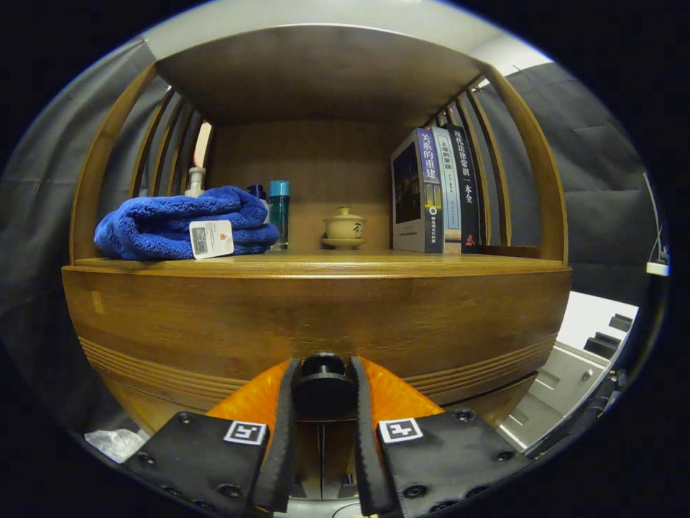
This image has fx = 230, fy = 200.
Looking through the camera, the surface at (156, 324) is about 122 mm away.
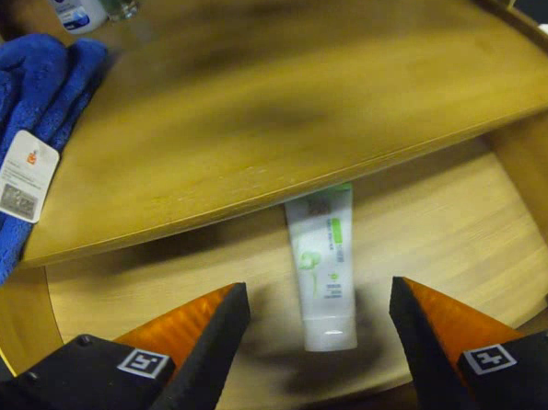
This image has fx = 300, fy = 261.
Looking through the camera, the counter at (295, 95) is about 155 mm away.
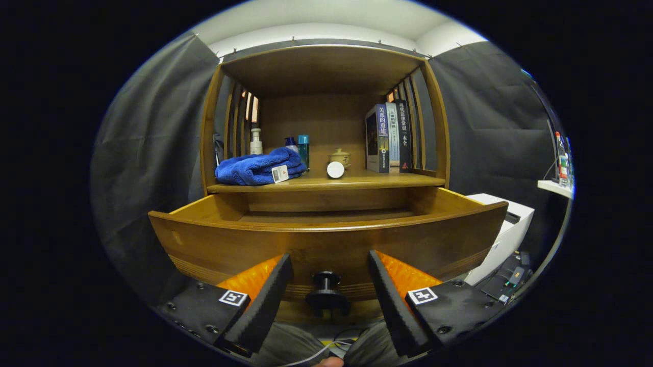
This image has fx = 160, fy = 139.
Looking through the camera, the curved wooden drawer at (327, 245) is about 148 mm away.
